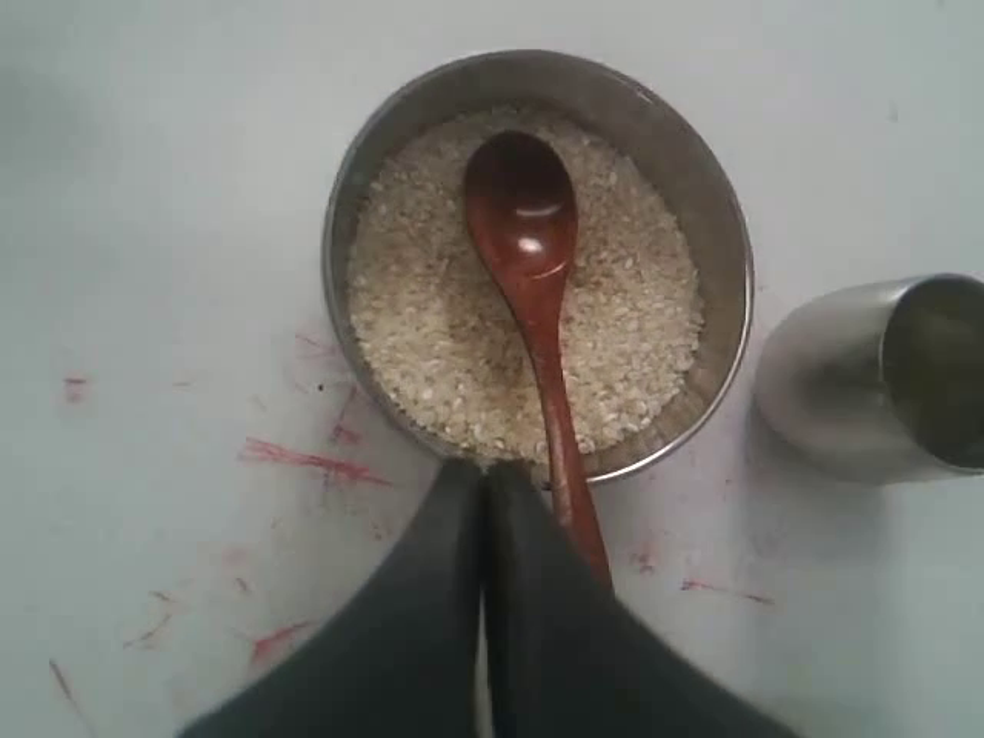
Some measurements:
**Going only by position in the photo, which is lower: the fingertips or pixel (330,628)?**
Pixel (330,628)

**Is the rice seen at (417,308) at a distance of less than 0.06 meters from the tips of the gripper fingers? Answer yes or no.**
No

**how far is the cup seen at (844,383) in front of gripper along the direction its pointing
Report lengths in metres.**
About 0.14 meters

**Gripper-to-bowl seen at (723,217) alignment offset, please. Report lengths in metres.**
Right: 0.08 meters, up: 0.02 meters

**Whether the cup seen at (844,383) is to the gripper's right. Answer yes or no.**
Yes

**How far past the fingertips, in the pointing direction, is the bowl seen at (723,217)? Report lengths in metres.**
About 0.14 meters

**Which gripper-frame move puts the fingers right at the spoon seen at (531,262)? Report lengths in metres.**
Right: 0.01 meters, up: 0.01 meters, forward: 0.12 meters

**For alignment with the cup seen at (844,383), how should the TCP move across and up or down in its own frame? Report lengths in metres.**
Right: 0.13 meters, down: 0.04 meters

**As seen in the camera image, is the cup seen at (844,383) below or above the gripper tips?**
Above

